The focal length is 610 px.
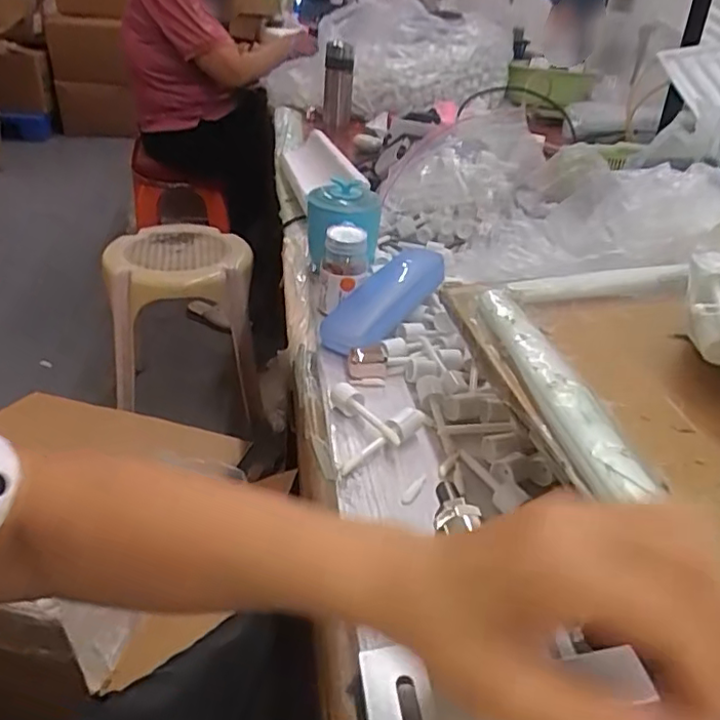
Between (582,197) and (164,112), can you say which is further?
(164,112)

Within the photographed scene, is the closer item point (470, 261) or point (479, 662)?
point (479, 662)

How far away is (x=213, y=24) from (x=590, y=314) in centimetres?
172.5

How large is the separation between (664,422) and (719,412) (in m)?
0.033

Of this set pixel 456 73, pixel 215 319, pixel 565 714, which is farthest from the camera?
pixel 215 319

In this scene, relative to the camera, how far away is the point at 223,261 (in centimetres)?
146.6

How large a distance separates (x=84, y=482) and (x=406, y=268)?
0.442 metres

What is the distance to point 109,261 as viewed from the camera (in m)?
1.381

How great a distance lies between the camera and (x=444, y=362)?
529 mm

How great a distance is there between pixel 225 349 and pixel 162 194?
2.161 ft

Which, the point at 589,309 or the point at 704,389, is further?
the point at 589,309

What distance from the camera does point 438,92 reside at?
176.0cm

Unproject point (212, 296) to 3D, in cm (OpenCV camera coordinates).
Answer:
(-33.7, -14.5, 139.7)

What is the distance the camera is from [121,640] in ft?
2.761

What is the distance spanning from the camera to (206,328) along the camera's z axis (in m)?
2.053

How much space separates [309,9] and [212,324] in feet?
4.586

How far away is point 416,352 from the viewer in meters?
0.546

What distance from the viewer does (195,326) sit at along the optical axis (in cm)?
207.0

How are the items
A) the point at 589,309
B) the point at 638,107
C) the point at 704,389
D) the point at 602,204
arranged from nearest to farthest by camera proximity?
1. the point at 704,389
2. the point at 589,309
3. the point at 602,204
4. the point at 638,107

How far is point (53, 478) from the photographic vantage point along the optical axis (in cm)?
26.7

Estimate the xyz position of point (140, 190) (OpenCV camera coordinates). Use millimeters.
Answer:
(-768, -592, 2126)

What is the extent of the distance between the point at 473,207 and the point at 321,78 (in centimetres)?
116.2

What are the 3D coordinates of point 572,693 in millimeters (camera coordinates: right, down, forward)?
(57, 90, 164)
